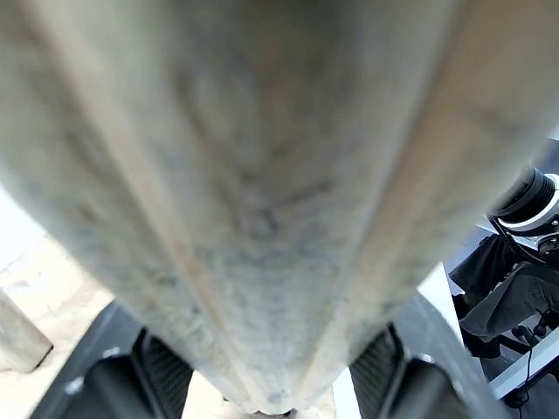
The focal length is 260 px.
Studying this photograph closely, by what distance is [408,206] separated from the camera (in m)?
0.041

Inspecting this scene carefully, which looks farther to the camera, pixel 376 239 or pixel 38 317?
pixel 38 317

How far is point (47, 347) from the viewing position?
168 millimetres

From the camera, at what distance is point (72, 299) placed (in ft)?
0.661

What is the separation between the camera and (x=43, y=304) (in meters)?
0.193

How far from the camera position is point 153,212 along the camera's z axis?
4.1 centimetres

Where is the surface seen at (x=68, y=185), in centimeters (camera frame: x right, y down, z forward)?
(-3.0, -0.5, 3.8)

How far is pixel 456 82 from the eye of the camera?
0.105ft

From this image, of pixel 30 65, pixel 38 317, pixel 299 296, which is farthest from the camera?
pixel 38 317

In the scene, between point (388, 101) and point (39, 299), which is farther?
point (39, 299)

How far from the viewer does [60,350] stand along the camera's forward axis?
0.564 ft

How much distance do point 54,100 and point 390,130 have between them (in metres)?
0.042

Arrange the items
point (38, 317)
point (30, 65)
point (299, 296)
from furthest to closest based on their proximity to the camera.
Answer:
point (38, 317) → point (299, 296) → point (30, 65)

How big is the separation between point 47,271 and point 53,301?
36 millimetres

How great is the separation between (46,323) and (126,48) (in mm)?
229

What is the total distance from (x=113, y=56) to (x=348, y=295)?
0.172ft

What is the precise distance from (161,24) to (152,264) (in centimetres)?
3.6

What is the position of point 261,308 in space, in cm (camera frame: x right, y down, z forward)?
(-0.4, 1.7, 5.3)

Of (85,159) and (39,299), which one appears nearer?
(85,159)

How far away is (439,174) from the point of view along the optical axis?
38mm

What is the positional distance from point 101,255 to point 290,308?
35 millimetres

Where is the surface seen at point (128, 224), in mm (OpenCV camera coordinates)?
(-24, 0, 42)

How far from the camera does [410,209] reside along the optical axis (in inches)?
1.62
